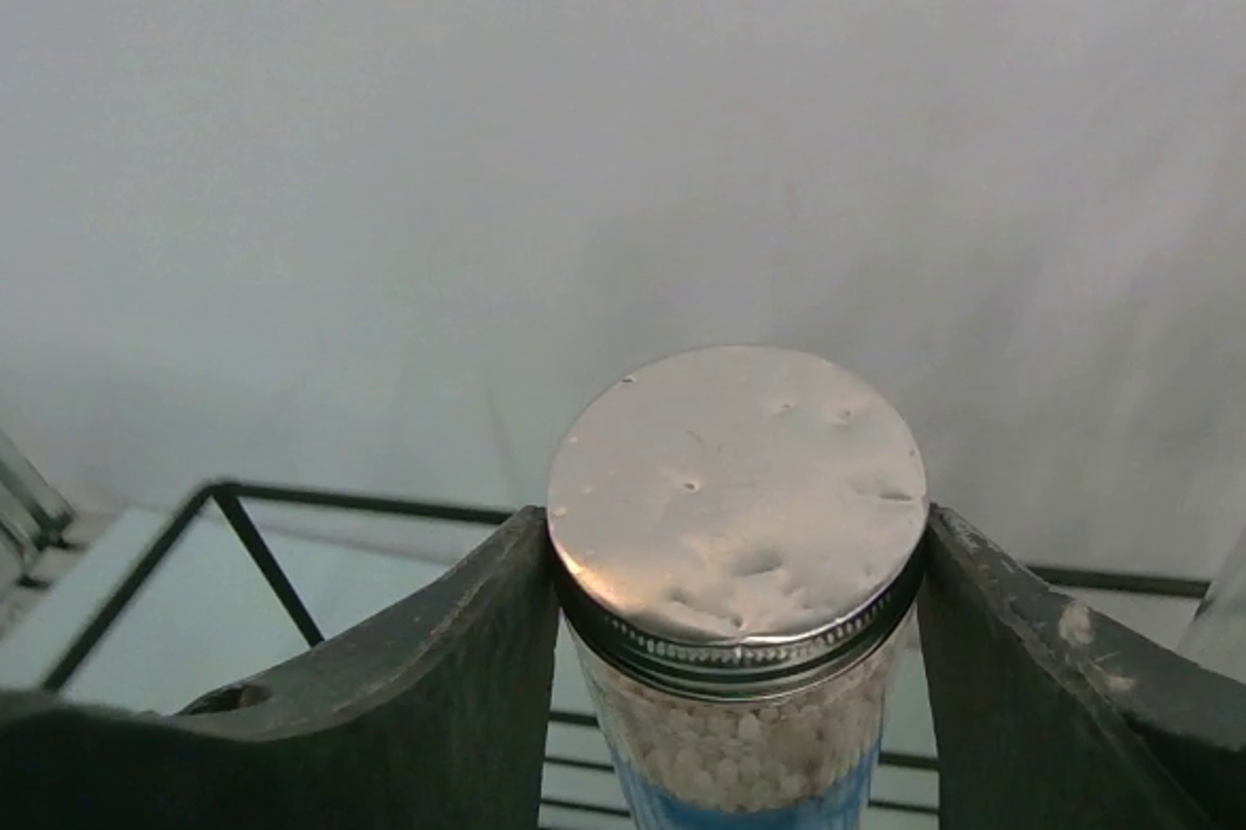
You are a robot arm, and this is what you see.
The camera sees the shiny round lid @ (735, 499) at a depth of 13 centimeters.
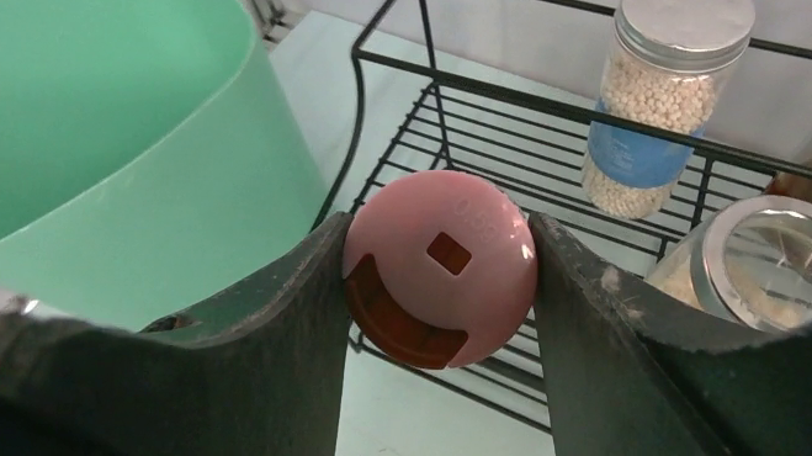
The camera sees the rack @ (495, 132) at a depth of 56 centimeters.
